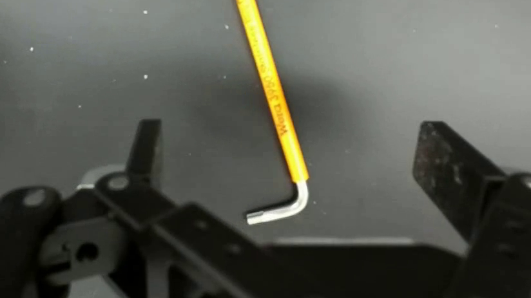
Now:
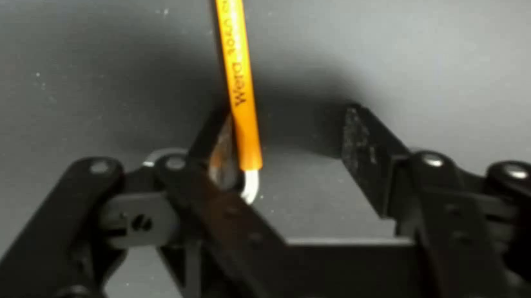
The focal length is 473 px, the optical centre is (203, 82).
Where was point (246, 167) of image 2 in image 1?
[296, 179]
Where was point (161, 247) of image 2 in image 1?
on the gripper
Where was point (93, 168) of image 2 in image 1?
on the gripper
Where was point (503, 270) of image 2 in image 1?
on the gripper
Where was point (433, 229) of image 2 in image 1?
on the gripper
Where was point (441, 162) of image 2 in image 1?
on the gripper
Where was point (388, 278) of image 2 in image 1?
on the gripper
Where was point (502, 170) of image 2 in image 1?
on the gripper
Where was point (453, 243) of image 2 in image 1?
on the gripper
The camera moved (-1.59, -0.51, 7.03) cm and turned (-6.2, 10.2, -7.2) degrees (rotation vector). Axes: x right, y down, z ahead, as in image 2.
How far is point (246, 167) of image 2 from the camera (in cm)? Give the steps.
In image 1: (296, 179)
Lens distortion: small
Corrected for the turn = (296, 179) rotated by (6.2, -10.2, 7.2) degrees = (201, 131)
Parallax in x = 201 - 246 = -45 px
Pixels from centre = 201 - 203 = -2 px
Depth = (focal length × move right - pixels from centre × move ahead) / parallax = (473 × (-1.59) - (-2) × 7.03) / (-45) = (-752.07 - (-14.06)) / (-45) = -738.01 / (-45) = 16.4 cm
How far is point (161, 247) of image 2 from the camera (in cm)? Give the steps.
In image 1: it moves with the camera, so can't triangulate
Depth by eye ≈ 12.4 cm
